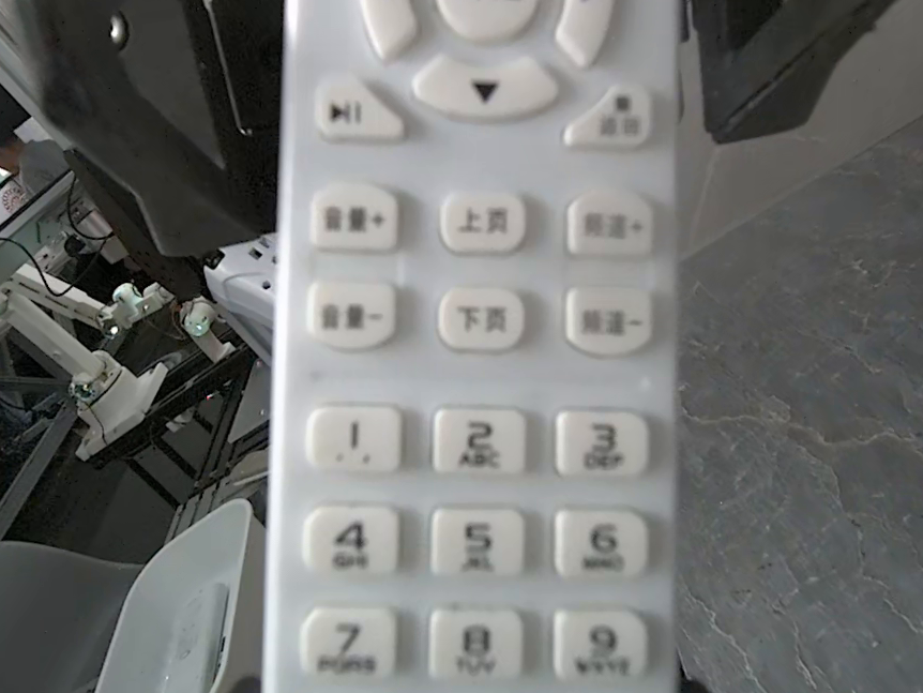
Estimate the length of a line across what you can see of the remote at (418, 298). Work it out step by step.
Actual size ~ 4.3 cm
Edges: (276, 297), (677, 302)
Apparent size = sqrt((677 - 276)**2 + (302 - 297)**2) = 401 px
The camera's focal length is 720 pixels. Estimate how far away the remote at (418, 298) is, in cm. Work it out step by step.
Distance from the camera = focal length * actual size / apparent size = 720 * 4.3 / 401 = 7.7 cm
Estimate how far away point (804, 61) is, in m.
0.10
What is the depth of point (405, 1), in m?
0.08
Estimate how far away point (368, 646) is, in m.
0.07
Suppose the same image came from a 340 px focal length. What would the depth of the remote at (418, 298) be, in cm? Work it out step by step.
Distance from the camera = focal length * actual size / apparent size = 340 * 4.3 / 401 = 3.6 cm
